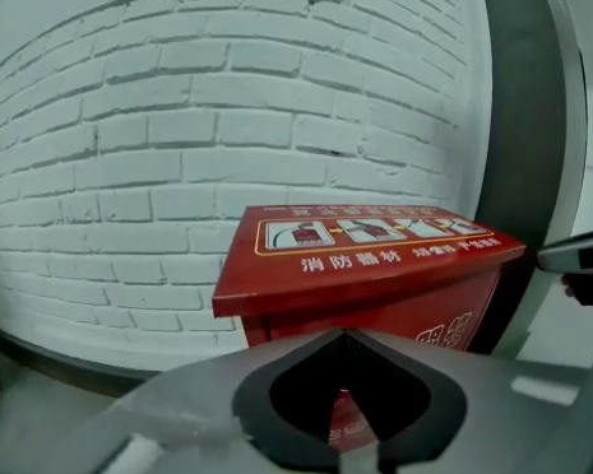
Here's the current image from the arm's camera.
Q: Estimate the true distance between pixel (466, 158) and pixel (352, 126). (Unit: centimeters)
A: about 32.0 centimeters
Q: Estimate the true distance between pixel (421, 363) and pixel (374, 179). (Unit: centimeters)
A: about 34.7 centimeters
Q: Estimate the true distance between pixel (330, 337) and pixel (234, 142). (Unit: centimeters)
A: about 31.2 centimeters
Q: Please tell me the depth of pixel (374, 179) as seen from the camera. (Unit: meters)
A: about 0.344 meters
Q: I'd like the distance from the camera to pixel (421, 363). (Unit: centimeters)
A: about 5.7 centimeters
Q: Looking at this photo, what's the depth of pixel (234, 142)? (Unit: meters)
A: about 0.295 meters
